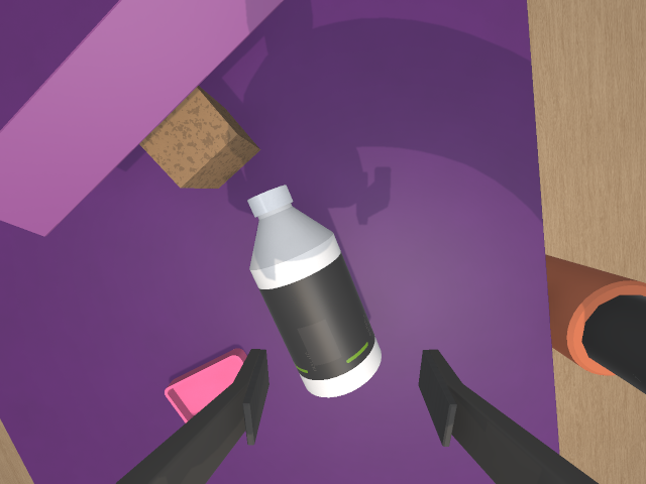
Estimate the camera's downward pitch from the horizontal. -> 79°.
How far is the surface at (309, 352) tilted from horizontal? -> 21°.
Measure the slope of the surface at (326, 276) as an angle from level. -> 35°.
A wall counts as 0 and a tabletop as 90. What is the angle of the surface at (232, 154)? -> 0°.
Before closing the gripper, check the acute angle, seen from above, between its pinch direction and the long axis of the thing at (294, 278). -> 68°.
